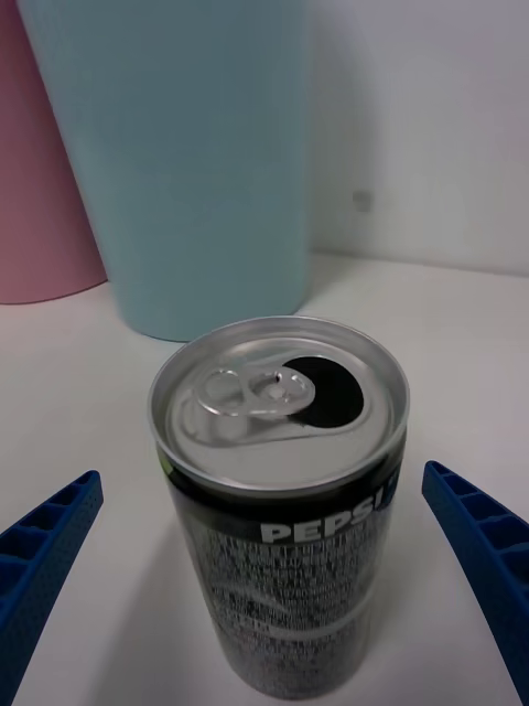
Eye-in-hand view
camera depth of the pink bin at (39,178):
12 inches
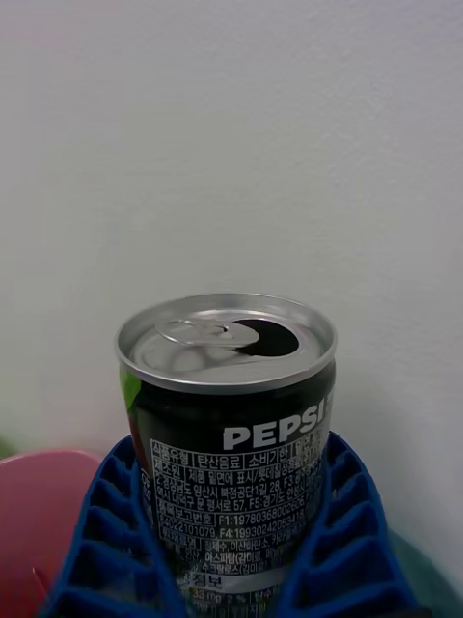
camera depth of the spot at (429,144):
6 inches
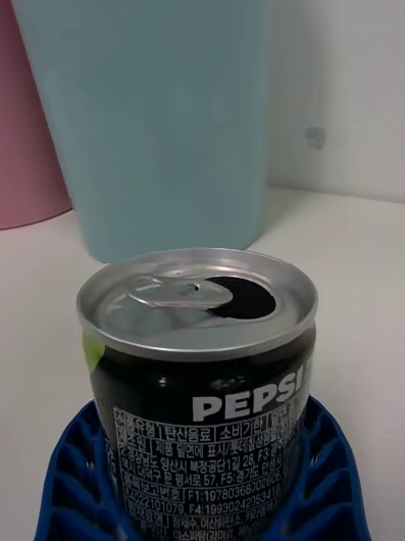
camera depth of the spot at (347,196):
14 inches
